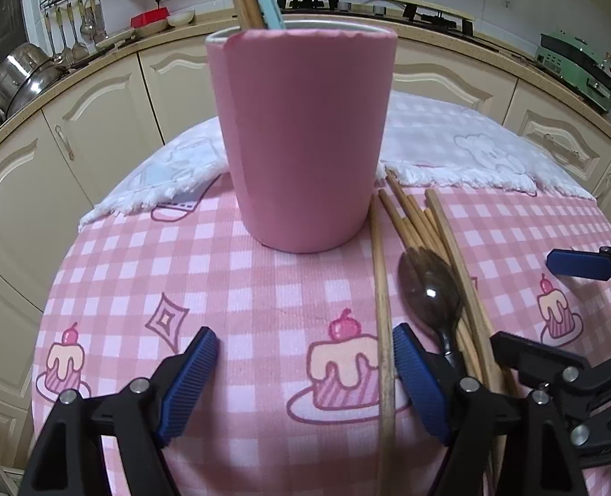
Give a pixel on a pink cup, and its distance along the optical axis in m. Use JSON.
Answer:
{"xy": [303, 138], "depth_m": 0.095}

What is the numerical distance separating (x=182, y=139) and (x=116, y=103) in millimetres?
855

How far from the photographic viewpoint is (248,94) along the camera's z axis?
0.270 ft

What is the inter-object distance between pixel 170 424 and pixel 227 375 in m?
0.048

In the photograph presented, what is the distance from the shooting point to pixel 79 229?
0.169m

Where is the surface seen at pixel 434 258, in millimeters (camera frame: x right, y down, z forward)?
(67, 5, 132)

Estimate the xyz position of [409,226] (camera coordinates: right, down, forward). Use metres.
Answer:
(0.062, -0.013, 0.157)

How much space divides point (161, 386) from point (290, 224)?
9.1 centimetres

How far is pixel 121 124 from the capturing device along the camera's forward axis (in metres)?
0.785

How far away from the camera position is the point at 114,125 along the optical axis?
75.4 centimetres

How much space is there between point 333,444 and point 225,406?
0.048 metres

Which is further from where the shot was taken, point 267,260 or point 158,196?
point 158,196

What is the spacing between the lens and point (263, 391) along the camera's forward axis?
0.340 feet

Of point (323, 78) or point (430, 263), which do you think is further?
point (430, 263)

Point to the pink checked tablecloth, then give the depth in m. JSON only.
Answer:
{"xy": [256, 298], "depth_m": 0.132}

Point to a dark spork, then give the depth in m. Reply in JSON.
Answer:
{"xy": [432, 294], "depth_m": 0.116}

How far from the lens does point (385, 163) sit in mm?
189

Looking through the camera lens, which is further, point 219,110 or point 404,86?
point 404,86

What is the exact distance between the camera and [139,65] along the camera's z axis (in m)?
0.726

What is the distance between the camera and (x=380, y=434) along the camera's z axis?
9.1 centimetres
